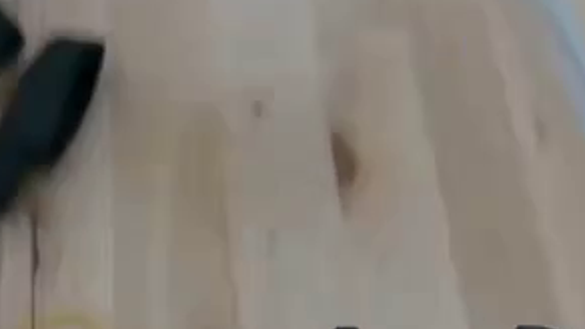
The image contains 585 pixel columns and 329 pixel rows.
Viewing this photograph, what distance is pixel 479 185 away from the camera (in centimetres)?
27.6

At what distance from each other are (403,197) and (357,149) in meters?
0.029

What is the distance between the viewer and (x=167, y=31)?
0.966 feet

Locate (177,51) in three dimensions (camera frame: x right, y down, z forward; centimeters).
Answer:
(-4.7, -4.7, 29.0)

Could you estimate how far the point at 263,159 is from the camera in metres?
0.270

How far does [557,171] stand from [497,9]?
92mm

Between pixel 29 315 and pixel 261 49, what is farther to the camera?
pixel 261 49

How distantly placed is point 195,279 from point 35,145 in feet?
0.241

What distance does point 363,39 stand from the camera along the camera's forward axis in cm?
30.6

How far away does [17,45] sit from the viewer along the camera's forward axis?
0.893 ft

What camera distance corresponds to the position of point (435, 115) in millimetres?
290

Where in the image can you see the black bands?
(43,105)

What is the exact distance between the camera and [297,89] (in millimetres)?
288

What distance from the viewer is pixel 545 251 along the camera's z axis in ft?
0.867

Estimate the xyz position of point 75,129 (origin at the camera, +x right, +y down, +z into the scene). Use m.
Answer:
(-0.082, -0.012, 0.263)

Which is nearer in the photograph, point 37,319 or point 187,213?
point 37,319

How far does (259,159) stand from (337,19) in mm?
83
